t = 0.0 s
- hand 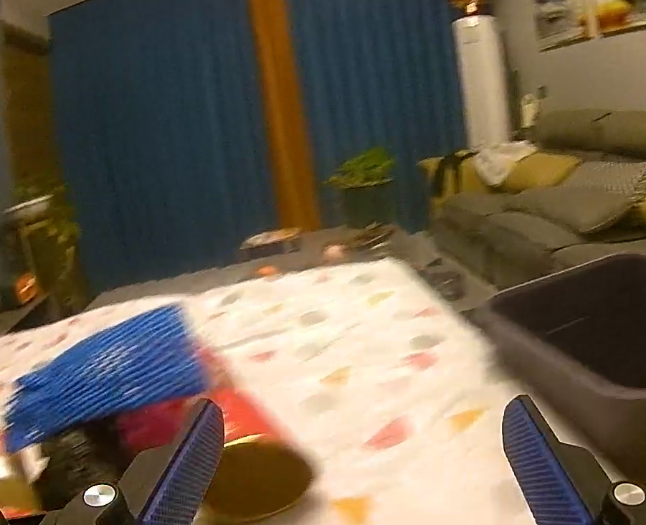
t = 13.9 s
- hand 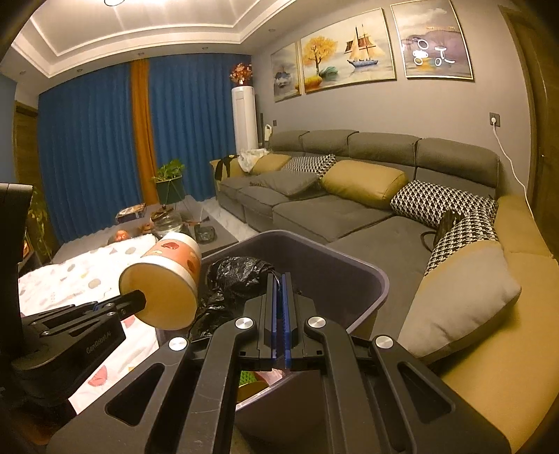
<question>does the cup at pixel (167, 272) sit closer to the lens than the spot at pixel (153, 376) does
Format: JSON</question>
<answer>{"answer": false}</answer>
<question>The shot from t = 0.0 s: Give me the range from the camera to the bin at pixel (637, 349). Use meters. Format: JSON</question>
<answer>{"answer_m": 0.4}</answer>
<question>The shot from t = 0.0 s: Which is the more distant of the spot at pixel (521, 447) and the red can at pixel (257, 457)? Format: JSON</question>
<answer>{"answer": "red can at pixel (257, 457)"}</answer>
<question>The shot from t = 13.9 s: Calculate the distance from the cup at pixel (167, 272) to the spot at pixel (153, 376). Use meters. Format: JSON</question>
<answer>{"answer_m": 0.1}</answer>
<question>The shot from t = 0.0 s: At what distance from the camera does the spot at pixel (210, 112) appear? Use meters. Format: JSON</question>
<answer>{"answer_m": 3.1}</answer>
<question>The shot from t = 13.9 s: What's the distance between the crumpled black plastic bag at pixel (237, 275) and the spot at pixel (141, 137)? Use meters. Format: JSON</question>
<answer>{"answer_m": 3.2}</answer>
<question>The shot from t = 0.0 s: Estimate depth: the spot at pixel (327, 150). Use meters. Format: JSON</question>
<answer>{"answer_m": 3.3}</answer>
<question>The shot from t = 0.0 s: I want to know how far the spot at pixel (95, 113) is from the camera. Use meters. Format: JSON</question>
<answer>{"answer_m": 3.0}</answer>
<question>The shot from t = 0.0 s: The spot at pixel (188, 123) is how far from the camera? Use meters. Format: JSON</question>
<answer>{"answer_m": 3.1}</answer>
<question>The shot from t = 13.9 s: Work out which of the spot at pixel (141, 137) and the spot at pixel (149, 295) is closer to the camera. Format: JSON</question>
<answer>{"answer": "spot at pixel (149, 295)"}</answer>
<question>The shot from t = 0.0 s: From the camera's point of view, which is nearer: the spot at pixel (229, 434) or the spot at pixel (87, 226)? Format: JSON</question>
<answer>{"answer": "spot at pixel (229, 434)"}</answer>
